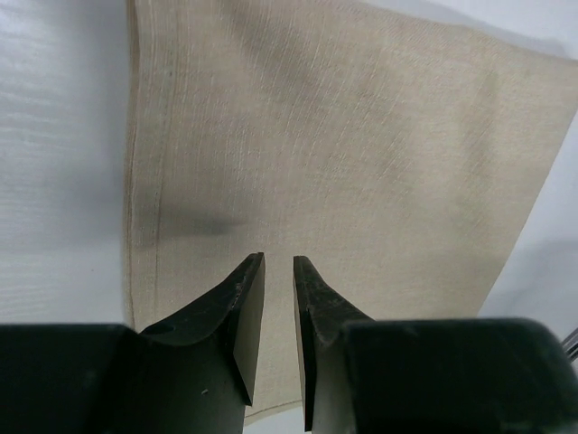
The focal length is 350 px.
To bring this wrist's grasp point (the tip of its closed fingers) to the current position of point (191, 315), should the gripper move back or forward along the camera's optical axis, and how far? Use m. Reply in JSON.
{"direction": "back", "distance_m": 0.067}

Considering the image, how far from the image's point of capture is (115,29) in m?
0.117

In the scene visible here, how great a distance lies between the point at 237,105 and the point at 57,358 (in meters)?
0.127

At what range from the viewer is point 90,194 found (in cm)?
13.7

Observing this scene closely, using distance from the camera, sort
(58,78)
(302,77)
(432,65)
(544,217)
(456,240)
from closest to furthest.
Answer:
1. (58,78)
2. (302,77)
3. (432,65)
4. (456,240)
5. (544,217)

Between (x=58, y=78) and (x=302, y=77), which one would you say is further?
(x=302, y=77)

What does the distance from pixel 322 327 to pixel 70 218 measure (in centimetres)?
11.6

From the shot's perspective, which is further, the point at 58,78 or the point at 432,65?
the point at 432,65

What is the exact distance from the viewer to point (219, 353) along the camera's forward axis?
0.061 m

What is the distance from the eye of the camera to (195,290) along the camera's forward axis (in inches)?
6.97

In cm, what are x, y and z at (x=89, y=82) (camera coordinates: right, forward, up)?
(-7.0, 12.1, 4.8)

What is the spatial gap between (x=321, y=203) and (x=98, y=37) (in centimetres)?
11.6

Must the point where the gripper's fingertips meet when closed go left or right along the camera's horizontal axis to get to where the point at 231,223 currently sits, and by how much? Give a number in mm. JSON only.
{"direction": "left", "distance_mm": 23}

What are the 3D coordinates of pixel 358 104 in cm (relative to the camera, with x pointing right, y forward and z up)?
(3.1, 16.7, 5.6)

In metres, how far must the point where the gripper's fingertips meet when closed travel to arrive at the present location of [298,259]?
0.019

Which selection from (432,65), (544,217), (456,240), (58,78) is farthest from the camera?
(544,217)

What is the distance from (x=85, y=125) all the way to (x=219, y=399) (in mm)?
109

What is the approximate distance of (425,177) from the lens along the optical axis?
0.206m

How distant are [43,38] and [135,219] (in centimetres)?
6.9

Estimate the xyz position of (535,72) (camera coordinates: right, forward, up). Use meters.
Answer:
(0.144, 0.207, 0.088)

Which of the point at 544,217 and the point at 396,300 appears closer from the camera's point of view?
the point at 396,300

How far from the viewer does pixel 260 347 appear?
215 millimetres

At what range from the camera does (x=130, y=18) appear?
0.385ft

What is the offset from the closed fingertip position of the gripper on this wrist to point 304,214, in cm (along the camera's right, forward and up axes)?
(1.3, 3.3, 2.0)

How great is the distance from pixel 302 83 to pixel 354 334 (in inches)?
5.41

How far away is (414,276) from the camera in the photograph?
0.246 meters

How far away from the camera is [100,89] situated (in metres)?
0.123
